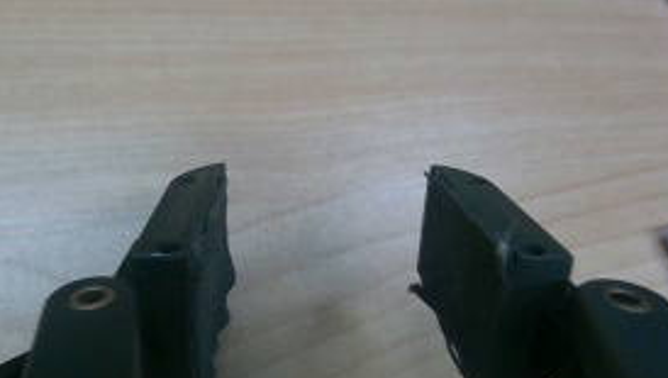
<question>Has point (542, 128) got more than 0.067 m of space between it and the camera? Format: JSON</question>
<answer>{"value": true}</answer>
